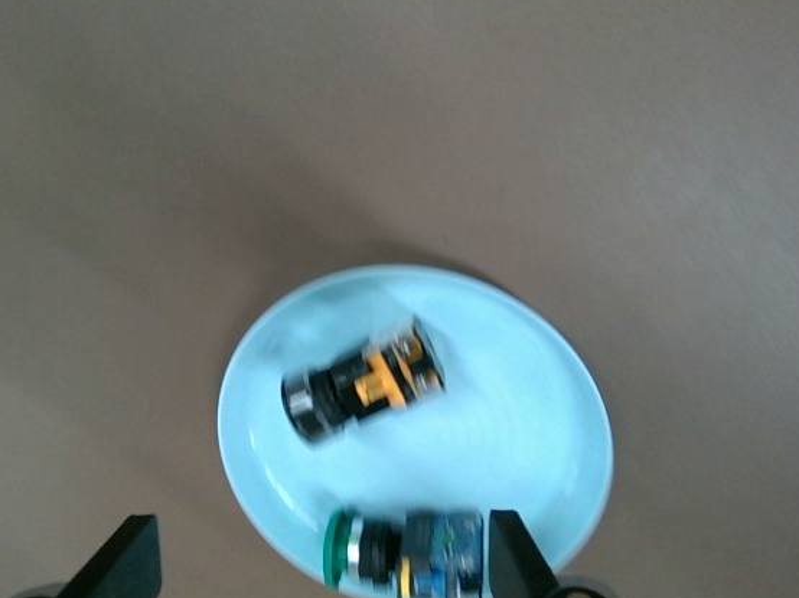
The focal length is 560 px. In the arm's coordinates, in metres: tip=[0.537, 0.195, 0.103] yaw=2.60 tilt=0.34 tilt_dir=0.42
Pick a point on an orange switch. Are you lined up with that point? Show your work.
Orange switch: at (361, 388)
Where the gripper would land: (372, 399)
Gap right in the picture ~ -0.005 m
Gap up in the picture ~ 0.005 m
Picture right, in the arm's axes = (cos(yaw), sin(yaw)) = (cos(2.60), sin(2.60)) = (-0.857, 0.516)
Picture up, in the arm's axes = (-sin(yaw), cos(yaw)) = (-0.516, -0.857)
Move = gap right * picture right + gap up * picture up = -0.005 * (-0.857, 0.516) + 0.005 * (-0.516, -0.857) = (0.002, -0.007) m
Target = tip + move = (0.537, 0.195) + (0.002, -0.007) = (0.539, 0.188) m
Distance to move = sqrt(0.002**2 + (-0.007)**2) = 0.007 m
Lined up (within 0.02 m)? 0.007 < 0.02, so yes
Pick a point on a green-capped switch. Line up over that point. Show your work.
Green-capped switch: at (405, 552)
Where the gripper would land: (372, 399)
Gap right in the picture ~ 0.014 m
Gap up in the picture ~ -0.087 m
Picture right, in the arm's axes = (cos(yaw), sin(yaw)) = (cos(2.60), sin(2.60)) = (-0.857, 0.516)
Picture up, in the arm's axes = (-sin(yaw), cos(yaw)) = (-0.516, -0.857)
Move = gap right * picture right + gap up * picture up = 0.014 * (-0.857, 0.516) + (-0.087) * (-0.516, -0.857) = (0.033, 0.082) m
Target = tip + move = (0.537, 0.195) + (0.033, 0.082) = (0.570, 0.277) m
Distance to move = sqrt(0.033**2 + 0.082**2) = 0.088 m
Lined up before the move (within 0.02 m)? 0.088 >= 0.02, so no
